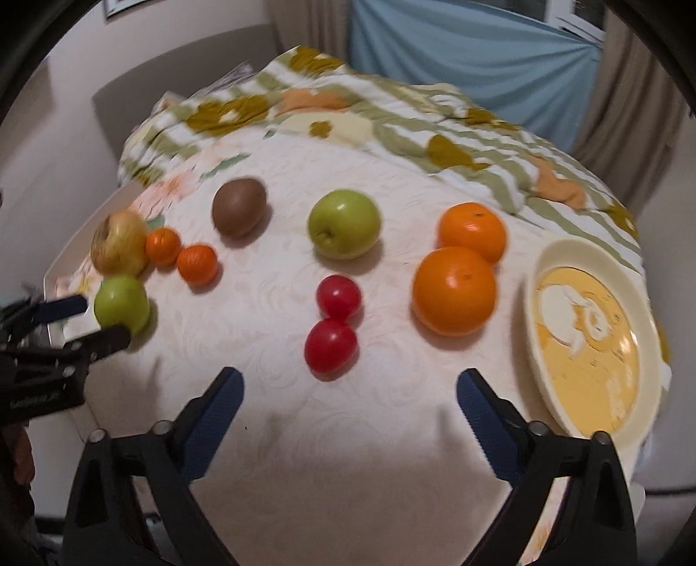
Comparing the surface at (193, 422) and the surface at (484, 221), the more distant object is the surface at (484, 221).
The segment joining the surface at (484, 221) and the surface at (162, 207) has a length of 34.9cm.
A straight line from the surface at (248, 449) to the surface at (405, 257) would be 18.1cm long.
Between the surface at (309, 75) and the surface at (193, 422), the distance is 115.0cm.
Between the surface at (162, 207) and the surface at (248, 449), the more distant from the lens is the surface at (162, 207).
